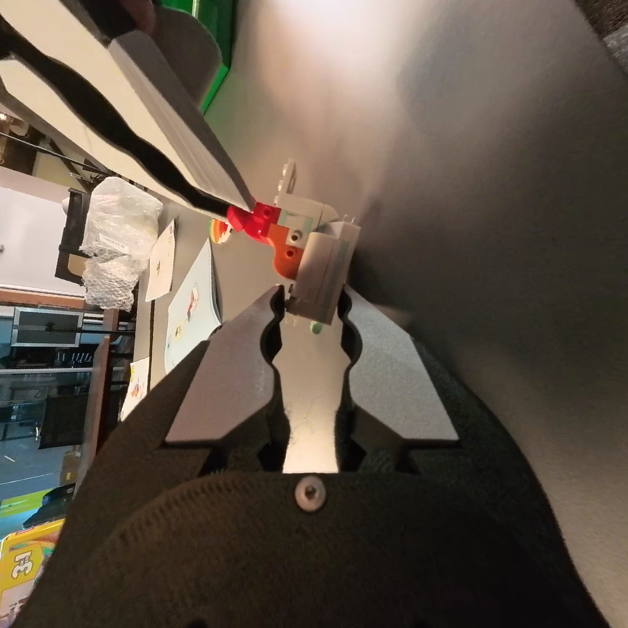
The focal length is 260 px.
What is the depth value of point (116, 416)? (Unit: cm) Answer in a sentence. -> The depth is 250 centimetres.
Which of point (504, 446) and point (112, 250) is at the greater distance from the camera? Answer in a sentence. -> It's point (112, 250).
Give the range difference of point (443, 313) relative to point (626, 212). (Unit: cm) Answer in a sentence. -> That's about 4 centimetres.
